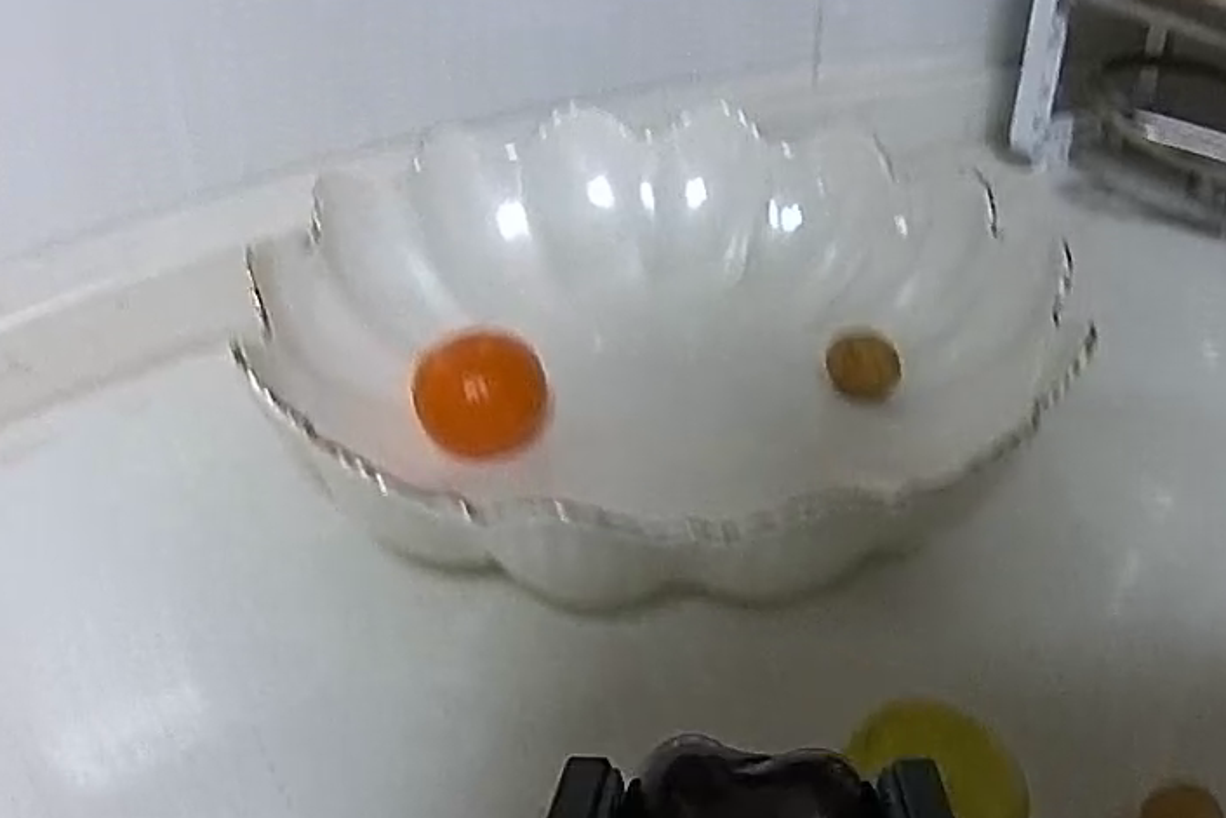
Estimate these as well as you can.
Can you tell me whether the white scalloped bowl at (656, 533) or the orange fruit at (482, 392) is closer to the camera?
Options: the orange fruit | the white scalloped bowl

the white scalloped bowl

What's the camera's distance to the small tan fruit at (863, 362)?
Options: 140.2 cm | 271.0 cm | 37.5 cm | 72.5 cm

37.5 cm

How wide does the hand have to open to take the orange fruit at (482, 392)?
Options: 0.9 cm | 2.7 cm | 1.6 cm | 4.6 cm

4.6 cm

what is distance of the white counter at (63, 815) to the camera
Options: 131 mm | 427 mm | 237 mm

237 mm

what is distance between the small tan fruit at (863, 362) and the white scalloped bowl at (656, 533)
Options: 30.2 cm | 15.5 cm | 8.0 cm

15.5 cm

